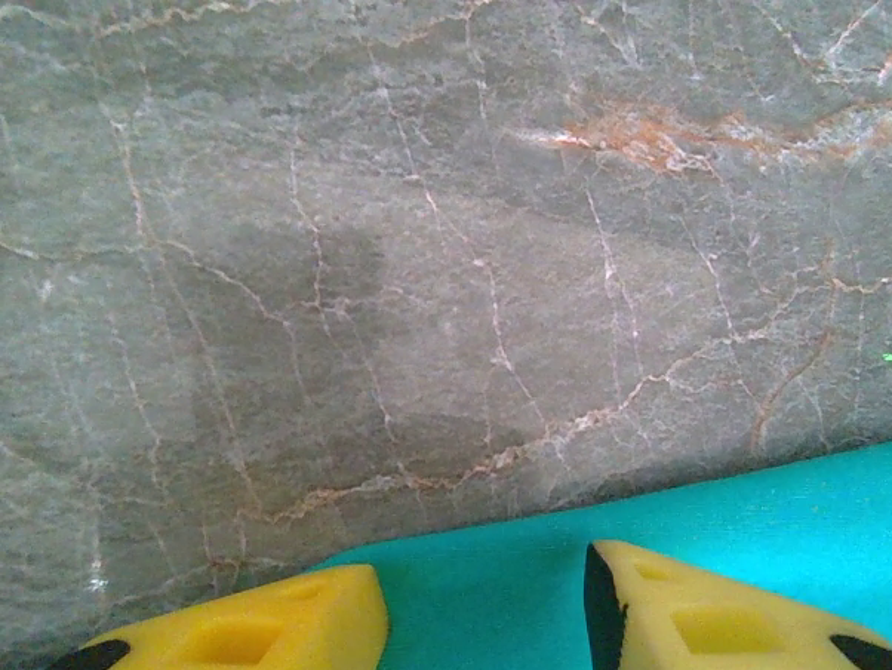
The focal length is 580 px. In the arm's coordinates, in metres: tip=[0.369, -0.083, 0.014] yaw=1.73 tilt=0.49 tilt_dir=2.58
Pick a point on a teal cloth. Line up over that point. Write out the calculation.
Teal cloth: at (840, 532)
Where the gripper would land: (474, 572)
Error right in the picture ≈ 0.069 m
Error up in the picture ≈ 0.000 m
Picture right, in the arm's axes = (cos(yaw), sin(yaw)) = (cos(1.73), sin(1.73)) = (-0.159, 0.987)
Picture up, in the arm's axes = (-sin(yaw), cos(yaw)) = (-0.987, -0.159)
Move = error right · picture right + error up · picture up = 0.069 · (-0.159, 0.987) + 0.000 · (-0.987, -0.159) = (-0.011, 0.068) m
Target = tip + move = (0.369, -0.083) + (-0.011, 0.068) = (0.358, -0.015) m
Distance to move = √((-0.011)² + 0.068²) = 0.069 m
Lined up before moving (within 0.02 m)? 0.069 ≥ 0.02, so no
